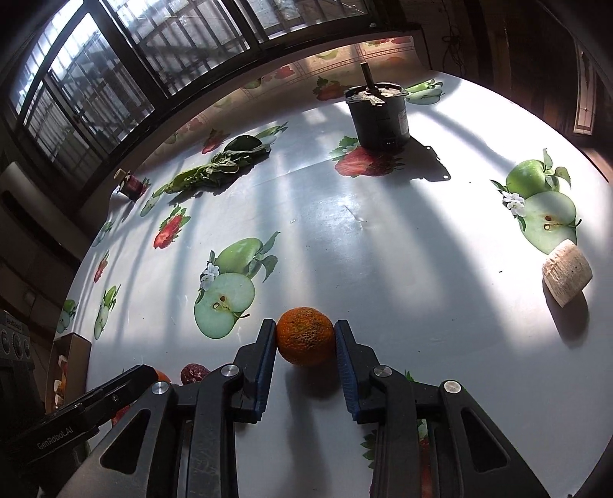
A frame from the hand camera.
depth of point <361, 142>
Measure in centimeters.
22.0 cm.
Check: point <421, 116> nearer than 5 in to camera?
No.
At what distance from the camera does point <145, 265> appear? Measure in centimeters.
26.6 cm.
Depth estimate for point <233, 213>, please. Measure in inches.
9.4 in.
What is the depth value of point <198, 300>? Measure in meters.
0.189 m.
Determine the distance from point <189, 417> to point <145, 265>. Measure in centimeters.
27.5 cm.
